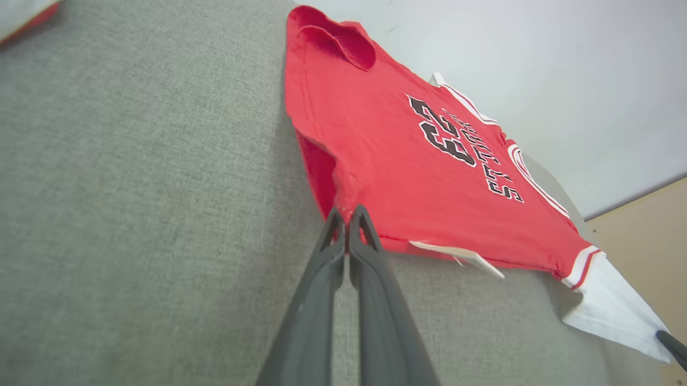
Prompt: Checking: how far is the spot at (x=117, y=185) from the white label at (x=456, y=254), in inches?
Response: 7.2

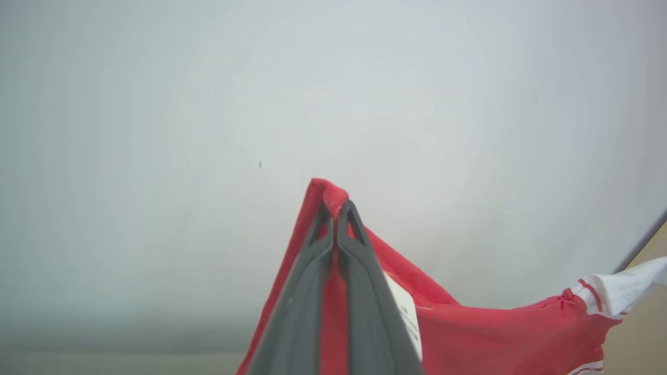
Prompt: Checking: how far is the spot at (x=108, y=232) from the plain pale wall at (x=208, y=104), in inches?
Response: 9.8

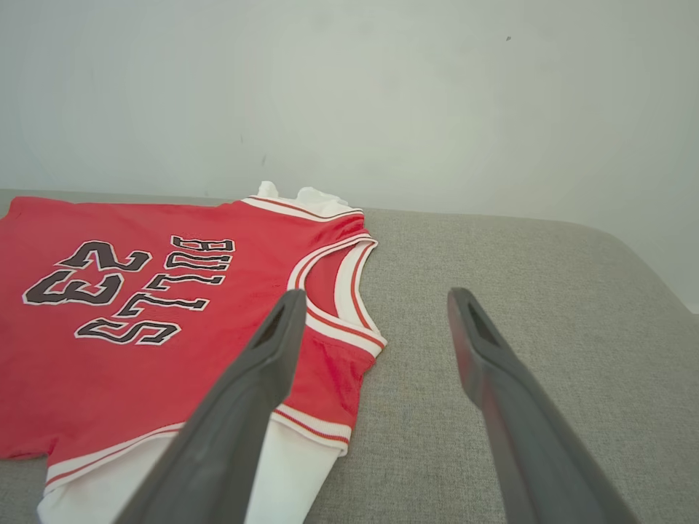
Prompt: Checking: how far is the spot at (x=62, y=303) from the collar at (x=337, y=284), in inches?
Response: 8.4

